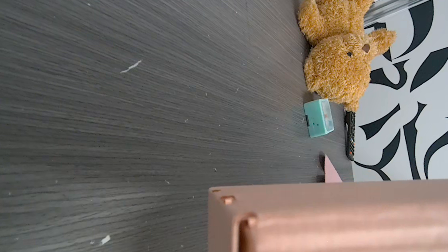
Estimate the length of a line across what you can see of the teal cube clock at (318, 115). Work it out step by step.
True size ≈ 5.9 cm
Opposite edges: (315, 100), (322, 135)
Size in pixels = sqrt((322 - 315)^2 + (135 - 100)^2) = 36 px
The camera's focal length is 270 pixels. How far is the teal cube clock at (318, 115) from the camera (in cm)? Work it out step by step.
Distance from the camera = focal length * true size / size in pixels = 270 * 5.9 / 36 = 44.2 cm
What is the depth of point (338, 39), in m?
0.498
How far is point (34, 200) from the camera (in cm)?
14.1
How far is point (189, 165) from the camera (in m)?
0.236
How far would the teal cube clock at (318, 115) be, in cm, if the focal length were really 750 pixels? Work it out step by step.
Distance from the camera = focal length * true size / size in pixels = 750 * 5.9 / 36 = 122.9 cm
